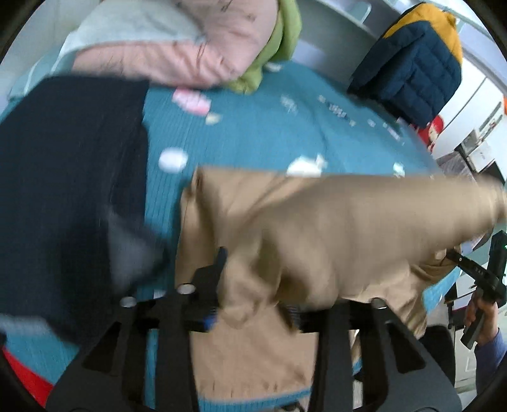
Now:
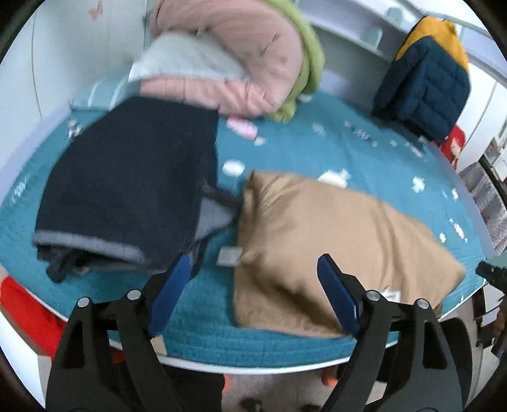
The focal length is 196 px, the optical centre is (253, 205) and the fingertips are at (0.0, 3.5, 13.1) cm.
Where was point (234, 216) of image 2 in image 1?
[160, 250]
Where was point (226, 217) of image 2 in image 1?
[146, 256]
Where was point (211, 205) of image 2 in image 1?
[121, 242]
